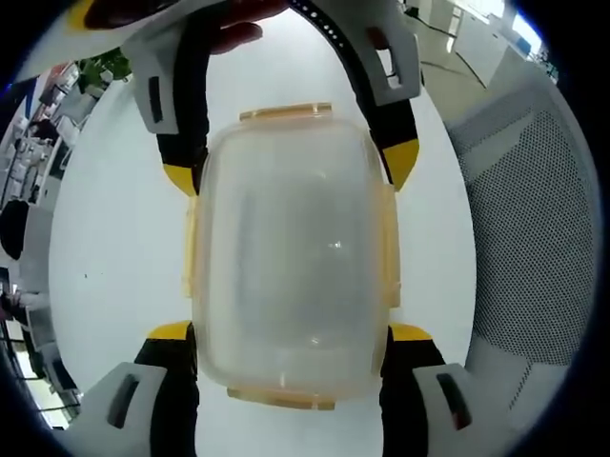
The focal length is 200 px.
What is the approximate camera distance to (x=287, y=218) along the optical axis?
0.483 feet

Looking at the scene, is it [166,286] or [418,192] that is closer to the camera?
[418,192]

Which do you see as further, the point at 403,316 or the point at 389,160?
the point at 403,316

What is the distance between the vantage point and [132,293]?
0.194 meters

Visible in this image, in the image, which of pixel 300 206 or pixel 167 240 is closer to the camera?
pixel 300 206

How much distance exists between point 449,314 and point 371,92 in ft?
0.623

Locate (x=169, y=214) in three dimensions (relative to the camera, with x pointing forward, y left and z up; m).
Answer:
(0.203, 0.154, 0.019)

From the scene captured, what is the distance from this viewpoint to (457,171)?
16.3 centimetres

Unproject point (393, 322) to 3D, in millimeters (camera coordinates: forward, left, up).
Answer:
(149, -81, -80)

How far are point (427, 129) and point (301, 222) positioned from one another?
0.187 metres

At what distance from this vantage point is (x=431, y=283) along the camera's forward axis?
0.148m

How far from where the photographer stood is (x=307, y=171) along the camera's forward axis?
14.8 centimetres

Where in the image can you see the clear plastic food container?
(289,258)

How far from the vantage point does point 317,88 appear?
0.208m

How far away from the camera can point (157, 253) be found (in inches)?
7.73

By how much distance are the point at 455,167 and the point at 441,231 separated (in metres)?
0.081

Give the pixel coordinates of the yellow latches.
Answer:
[283,112]

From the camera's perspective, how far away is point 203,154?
9.8 cm

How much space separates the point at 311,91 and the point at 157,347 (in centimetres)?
28.0
